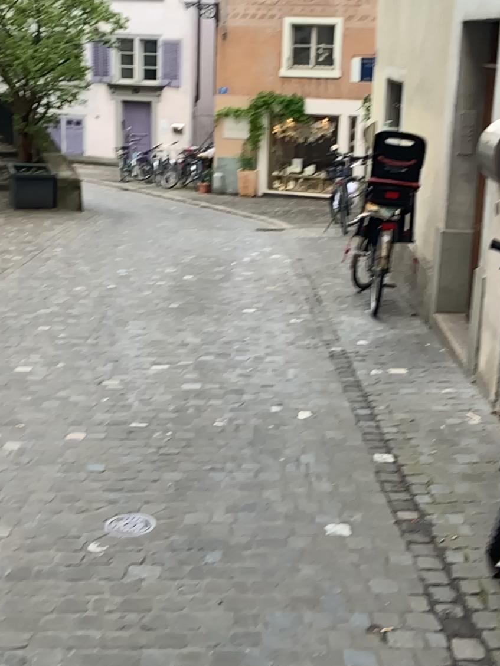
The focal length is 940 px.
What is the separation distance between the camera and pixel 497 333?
482cm

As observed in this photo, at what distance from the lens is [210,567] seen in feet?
10.5

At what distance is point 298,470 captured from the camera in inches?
158

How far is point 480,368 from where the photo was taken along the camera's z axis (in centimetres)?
498

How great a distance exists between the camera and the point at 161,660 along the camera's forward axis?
8.73 ft

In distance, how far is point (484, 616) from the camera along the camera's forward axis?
9.55 feet

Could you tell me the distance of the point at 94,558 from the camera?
324cm

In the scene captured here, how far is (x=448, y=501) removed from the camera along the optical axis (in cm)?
373

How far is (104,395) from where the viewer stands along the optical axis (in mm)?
4989
